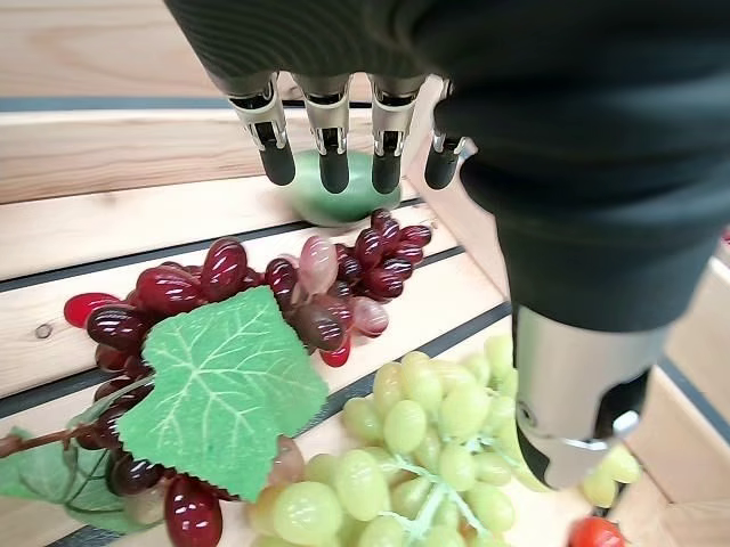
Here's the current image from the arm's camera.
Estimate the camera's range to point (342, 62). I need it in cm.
7.5 centimetres
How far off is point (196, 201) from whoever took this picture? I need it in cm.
28.5 centimetres
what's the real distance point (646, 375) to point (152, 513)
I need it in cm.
19.3 centimetres
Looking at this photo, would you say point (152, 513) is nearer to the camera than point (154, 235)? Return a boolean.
true
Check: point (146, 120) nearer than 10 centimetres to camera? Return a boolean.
false
